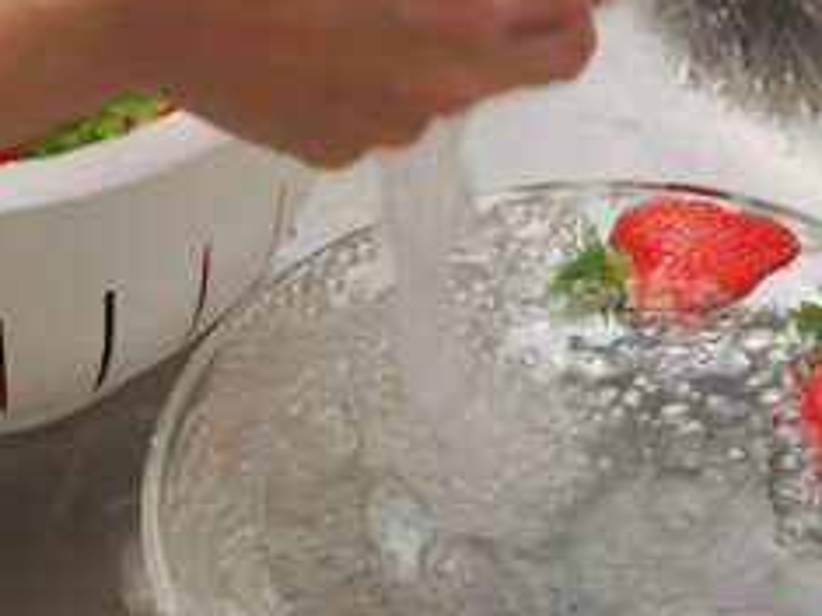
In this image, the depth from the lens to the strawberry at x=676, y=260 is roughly 840 mm.
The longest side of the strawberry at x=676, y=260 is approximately 58 mm.
